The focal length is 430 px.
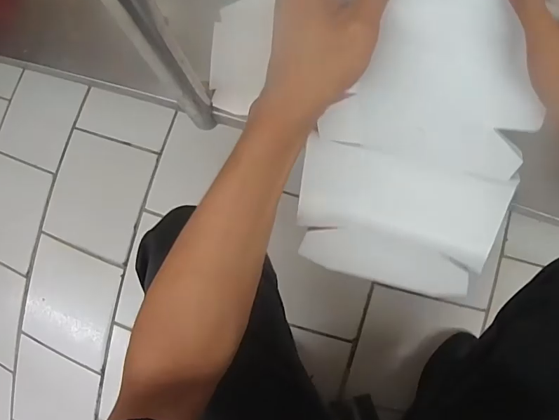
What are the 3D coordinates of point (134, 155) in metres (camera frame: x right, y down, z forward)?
(-0.260, -0.093, 0.734)

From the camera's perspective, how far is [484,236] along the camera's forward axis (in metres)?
0.348

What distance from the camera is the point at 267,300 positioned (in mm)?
409

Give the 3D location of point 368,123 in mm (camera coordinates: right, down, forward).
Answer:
(70, -69, 333)

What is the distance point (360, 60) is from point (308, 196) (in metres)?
0.167

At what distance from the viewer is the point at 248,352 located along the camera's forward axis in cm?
39.3

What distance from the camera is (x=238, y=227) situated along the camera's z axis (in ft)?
0.886

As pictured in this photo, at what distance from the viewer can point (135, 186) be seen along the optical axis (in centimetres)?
73.1

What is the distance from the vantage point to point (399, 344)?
0.662m

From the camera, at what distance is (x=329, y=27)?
0.228 m

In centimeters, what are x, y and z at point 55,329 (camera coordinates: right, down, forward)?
(-43.2, 22.1, 71.8)

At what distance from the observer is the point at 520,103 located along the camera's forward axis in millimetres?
270

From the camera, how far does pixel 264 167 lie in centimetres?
26.5
